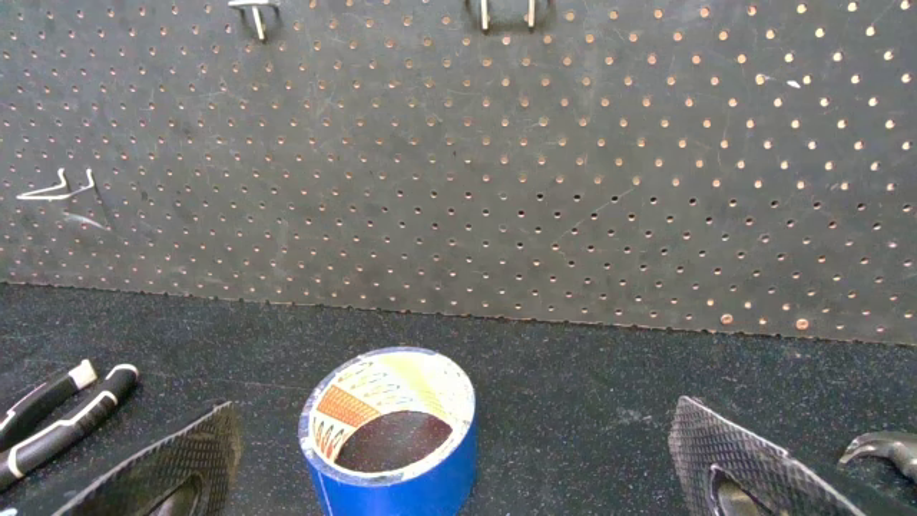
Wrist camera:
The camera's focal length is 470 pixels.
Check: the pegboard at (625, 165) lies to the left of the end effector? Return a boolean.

False

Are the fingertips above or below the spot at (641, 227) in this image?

Below

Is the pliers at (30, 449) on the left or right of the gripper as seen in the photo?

left

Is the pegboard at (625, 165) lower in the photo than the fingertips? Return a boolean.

False

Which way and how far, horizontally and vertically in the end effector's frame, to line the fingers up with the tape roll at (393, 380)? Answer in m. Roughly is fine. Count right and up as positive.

(-0.04, -0.12)

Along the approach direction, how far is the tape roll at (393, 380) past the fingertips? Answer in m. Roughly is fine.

0.14

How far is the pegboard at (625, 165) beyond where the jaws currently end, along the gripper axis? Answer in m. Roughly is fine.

0.24

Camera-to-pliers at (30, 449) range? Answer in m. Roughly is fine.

0.27

